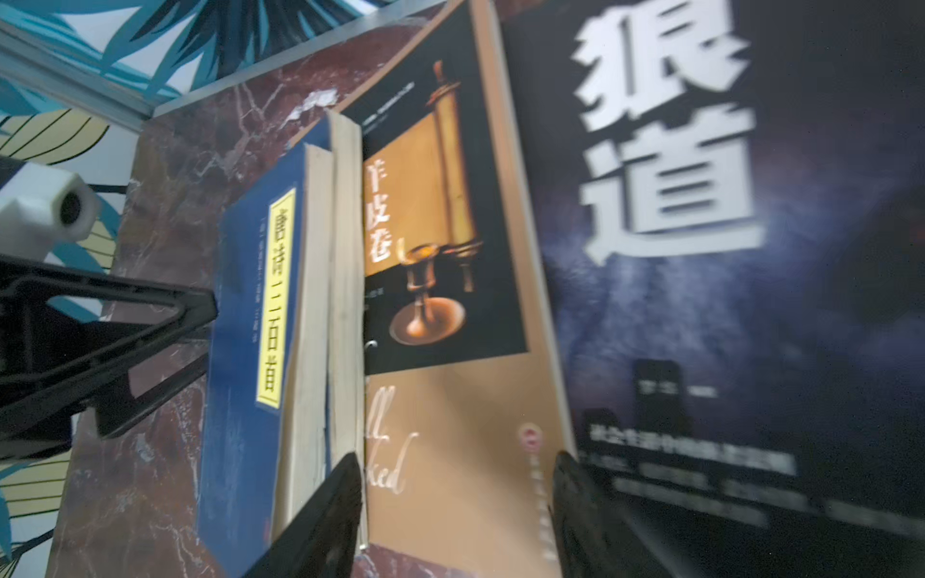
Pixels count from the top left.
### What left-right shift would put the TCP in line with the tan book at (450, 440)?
left 0.002 m

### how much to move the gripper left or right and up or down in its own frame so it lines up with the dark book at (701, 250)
right 0.075 m, then up 0.052 m

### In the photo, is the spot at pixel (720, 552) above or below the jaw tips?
below

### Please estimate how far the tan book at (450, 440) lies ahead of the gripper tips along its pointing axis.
~0.019 m

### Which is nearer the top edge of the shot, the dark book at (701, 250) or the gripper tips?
the dark book at (701, 250)

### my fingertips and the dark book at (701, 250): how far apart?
~0.096 m

